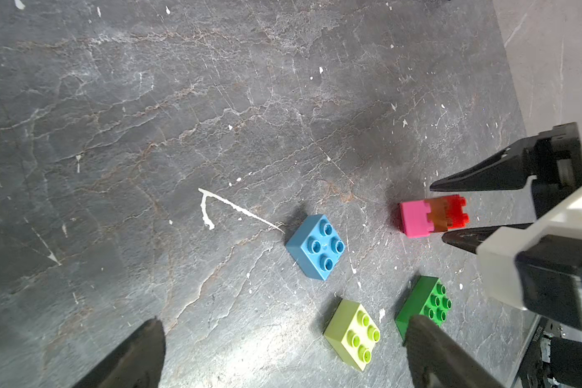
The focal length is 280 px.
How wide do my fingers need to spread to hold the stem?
Approx. 31 mm

